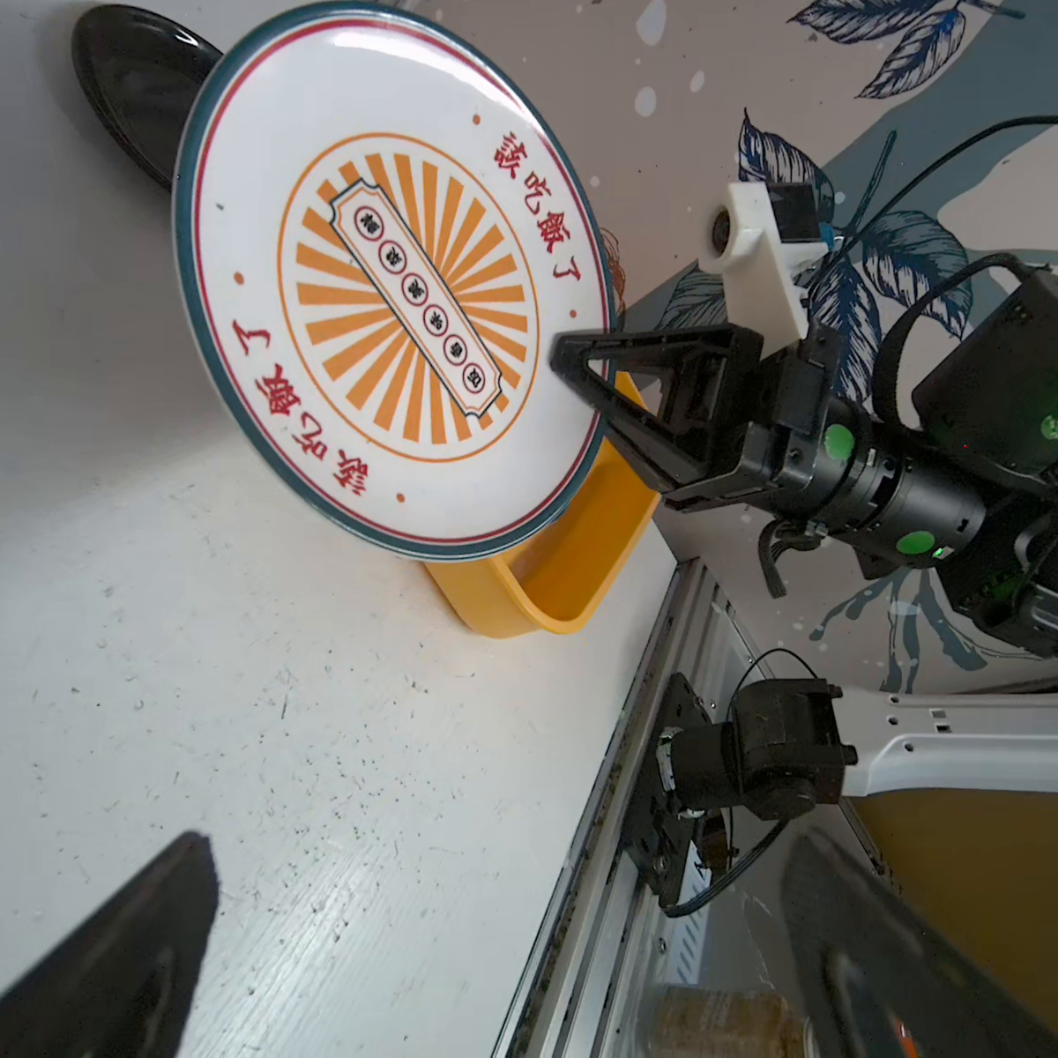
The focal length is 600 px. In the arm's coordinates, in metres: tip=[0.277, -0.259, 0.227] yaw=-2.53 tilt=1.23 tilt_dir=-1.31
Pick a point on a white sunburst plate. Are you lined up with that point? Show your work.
White sunburst plate: at (392, 262)
Where the gripper would land if lowered straight down: (80, 928)
Offset right in the picture ~ -0.012 m, after correcting for the viewing angle (in raw pixels, the point is right of the landing spot)
Offset up in the picture ~ 0.183 m
Picture right, in the arm's axes = (cos(yaw), sin(yaw)) = (cos(-2.53), sin(-2.53)) = (-0.819, -0.574)
Picture up, in the arm's axes = (-sin(yaw), cos(yaw)) = (0.574, -0.819)
Move = offset right * picture right + offset up * picture up = -0.012 * (-0.819, -0.574) + 0.183 * (0.574, -0.819) = (0.115, -0.143) m
Target = tip + move = (0.277, -0.259) + (0.115, -0.143) = (0.392, -0.402) m
Length of the move = sqrt(0.115**2 + (-0.143)**2) = 0.184 m
Lined up (within 0.02 m)? 0.184 >= 0.02, so no
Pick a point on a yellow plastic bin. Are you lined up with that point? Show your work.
Yellow plastic bin: at (563, 570)
Where the gripper would land if lowered straight down: (80, 928)
Offset right in the picture ~ 0.256 m
Offset up in the picture ~ 0.231 m
Picture right, in the arm's axes = (cos(yaw), sin(yaw)) = (cos(-2.53), sin(-2.53)) = (-0.819, -0.574)
Picture up, in the arm's axes = (-sin(yaw), cos(yaw)) = (0.574, -0.819)
Move = offset right * picture right + offset up * picture up = 0.256 * (-0.819, -0.574) + 0.231 * (0.574, -0.819) = (-0.077, -0.336) m
Target = tip + move = (0.277, -0.259) + (-0.077, -0.336) = (0.200, -0.595) m
Length of the move = sqrt((-0.077)**2 + (-0.336)**2) = 0.345 m
Lined up (within 0.02 m)? 0.345 >= 0.02, so no
